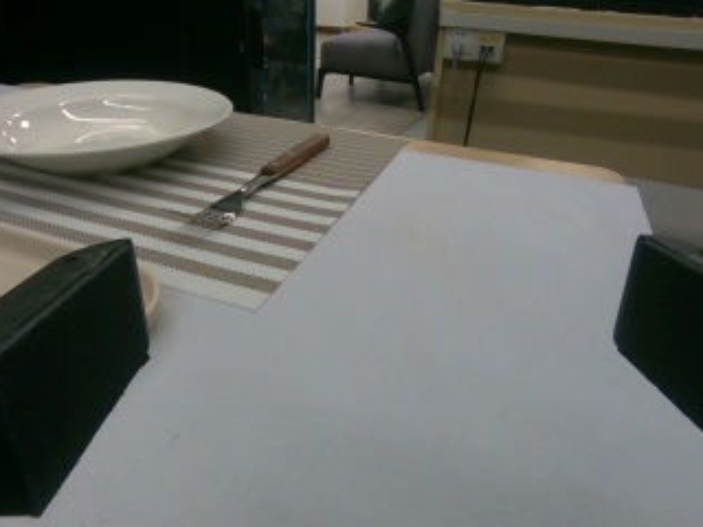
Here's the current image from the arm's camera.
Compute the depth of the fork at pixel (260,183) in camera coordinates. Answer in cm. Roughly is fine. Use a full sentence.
The fork at pixel (260,183) sits 35 centimetres from the camera.
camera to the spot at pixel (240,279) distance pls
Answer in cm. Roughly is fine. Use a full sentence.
The spot at pixel (240,279) has a depth from the camera of 25 centimetres.
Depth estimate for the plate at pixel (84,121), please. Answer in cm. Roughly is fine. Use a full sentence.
From the lens, the plate at pixel (84,121) is about 43 centimetres away.
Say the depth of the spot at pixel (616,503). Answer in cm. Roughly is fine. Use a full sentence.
The spot at pixel (616,503) is at a depth of 15 centimetres.
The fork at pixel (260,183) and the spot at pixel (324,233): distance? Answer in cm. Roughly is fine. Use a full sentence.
From the fork at pixel (260,183) to the spot at pixel (324,233) it is 9 centimetres.
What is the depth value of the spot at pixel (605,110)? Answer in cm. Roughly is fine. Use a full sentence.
From the viewpoint of this photo, the spot at pixel (605,110) is 138 centimetres away.
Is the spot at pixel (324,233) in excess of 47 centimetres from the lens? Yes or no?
no
